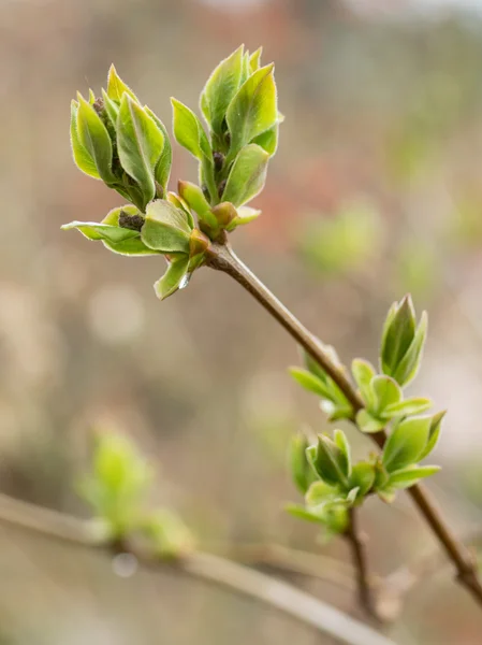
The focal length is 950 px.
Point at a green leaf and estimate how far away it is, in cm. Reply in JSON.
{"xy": [139, 146], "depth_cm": 15.3}
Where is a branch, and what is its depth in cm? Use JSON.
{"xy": [361, 565], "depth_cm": 22.3}
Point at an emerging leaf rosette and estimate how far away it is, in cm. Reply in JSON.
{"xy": [230, 140], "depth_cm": 16.8}
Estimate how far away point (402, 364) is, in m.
0.184
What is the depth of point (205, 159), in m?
0.168
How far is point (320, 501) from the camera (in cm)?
18.4
